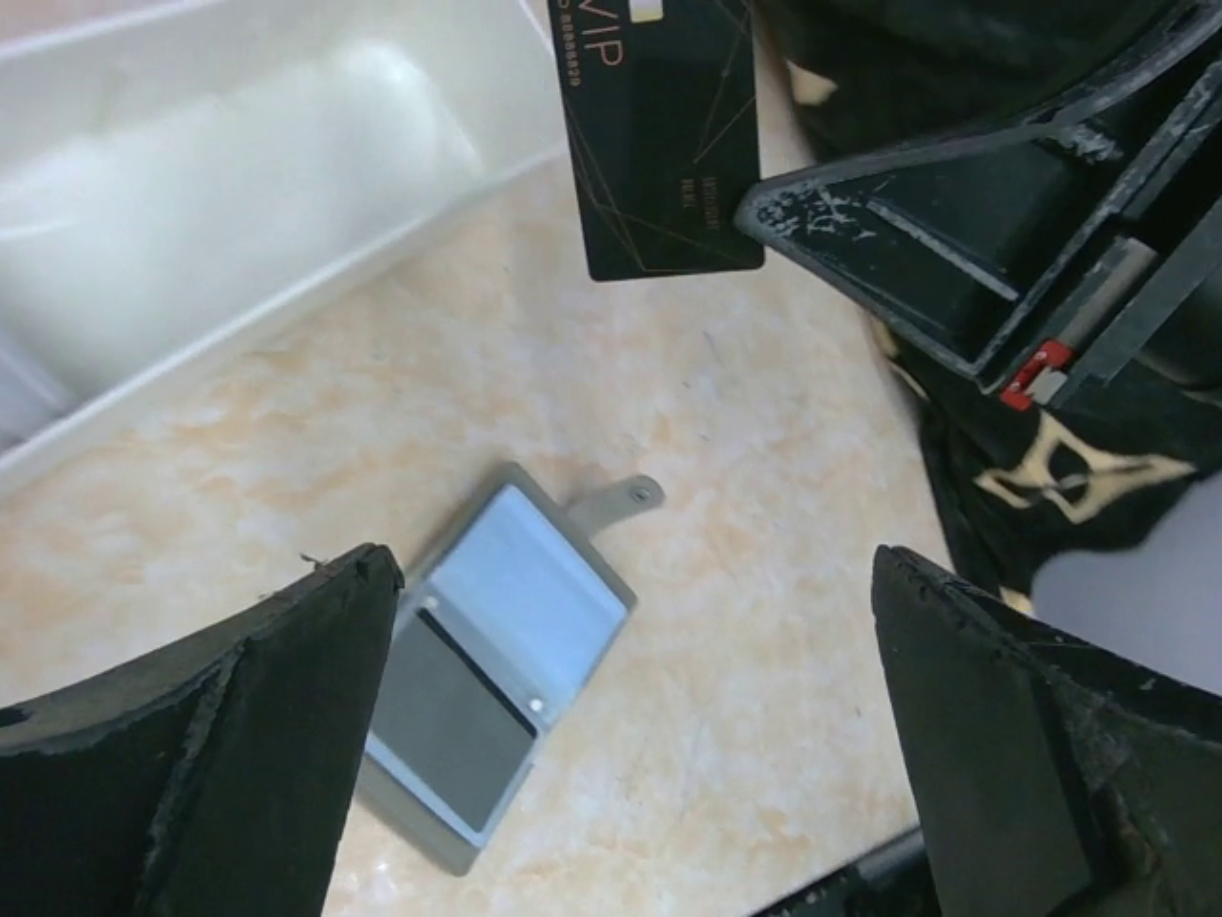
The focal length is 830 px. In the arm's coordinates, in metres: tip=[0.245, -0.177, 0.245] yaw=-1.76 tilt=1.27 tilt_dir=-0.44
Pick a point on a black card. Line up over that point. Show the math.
Black card: at (655, 75)
Where the gripper would land: (267, 649)
Offset right in the picture ~ 0.023 m
Offset up in the picture ~ 0.137 m
Picture right, in the arm's axes = (cos(yaw), sin(yaw)) = (cos(-1.76), sin(-1.76)) = (-0.188, -0.982)
Picture up, in the arm's axes = (-sin(yaw), cos(yaw)) = (0.982, -0.188)
Move = offset right * picture right + offset up * picture up = 0.023 * (-0.188, -0.982) + 0.137 * (0.982, -0.188) = (0.130, -0.048) m
Target = tip + move = (0.245, -0.177) + (0.130, -0.048) = (0.375, -0.225) m
Length of the move = sqrt(0.130**2 + (-0.048)**2) = 0.139 m
Lined up before moving (within 0.02 m)? 0.139 >= 0.02, so no
